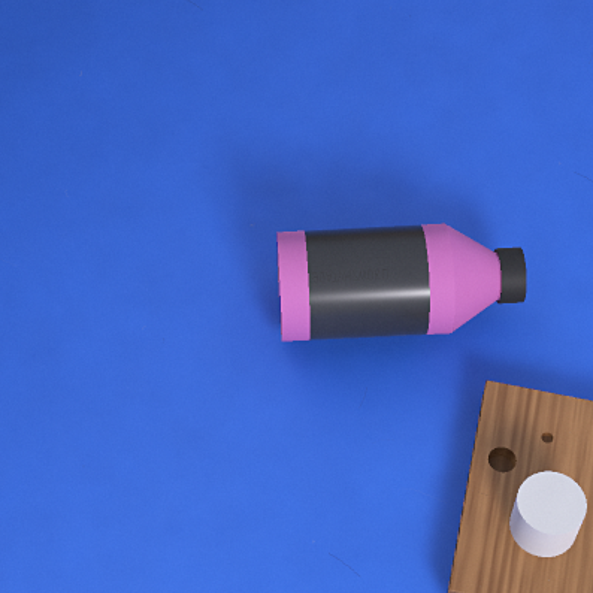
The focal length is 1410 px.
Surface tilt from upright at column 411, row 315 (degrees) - 18°
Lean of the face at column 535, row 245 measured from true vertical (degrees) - 90°
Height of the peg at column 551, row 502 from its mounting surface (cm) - 2.9 centimeters
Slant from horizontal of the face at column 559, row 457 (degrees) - 0°
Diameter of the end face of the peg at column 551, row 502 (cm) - 3.3 centimeters
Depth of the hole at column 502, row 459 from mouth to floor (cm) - 1.1 centimeters
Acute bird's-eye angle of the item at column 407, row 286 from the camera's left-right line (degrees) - 3°
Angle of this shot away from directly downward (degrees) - 32°
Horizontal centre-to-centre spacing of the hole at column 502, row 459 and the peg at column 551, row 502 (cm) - 4.0 centimeters
